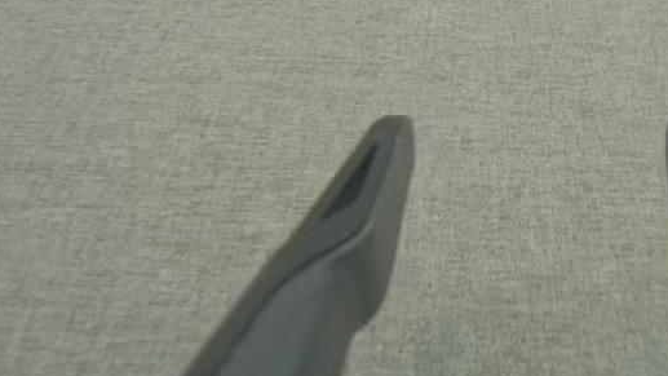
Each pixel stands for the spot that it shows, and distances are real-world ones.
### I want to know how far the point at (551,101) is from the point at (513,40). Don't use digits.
Three centimetres.

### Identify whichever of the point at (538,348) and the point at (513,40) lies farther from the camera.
The point at (513,40).

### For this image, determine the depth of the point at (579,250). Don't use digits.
Fifteen centimetres.

